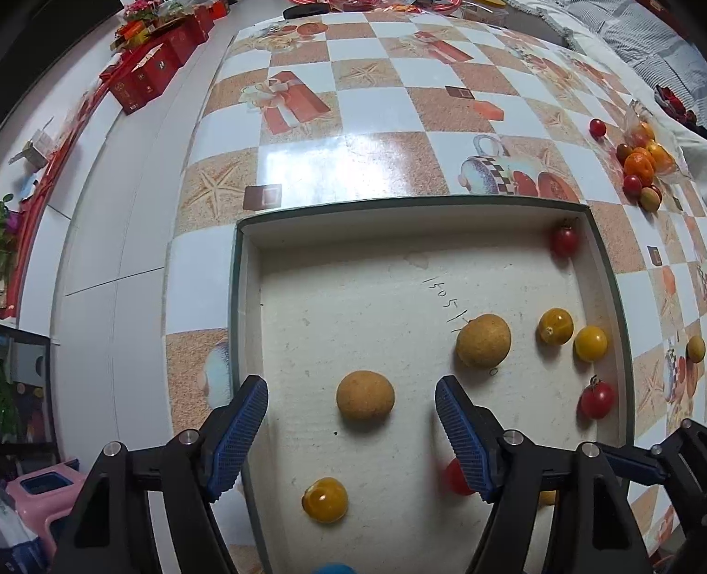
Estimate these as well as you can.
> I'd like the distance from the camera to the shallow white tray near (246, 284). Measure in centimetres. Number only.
13.3
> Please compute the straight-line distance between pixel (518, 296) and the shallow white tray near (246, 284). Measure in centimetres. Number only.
14.7
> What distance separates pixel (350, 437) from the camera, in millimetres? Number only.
126
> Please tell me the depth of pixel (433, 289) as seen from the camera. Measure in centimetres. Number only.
14.8
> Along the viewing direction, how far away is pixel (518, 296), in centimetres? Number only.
14.5
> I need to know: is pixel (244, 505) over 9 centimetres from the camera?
Yes.
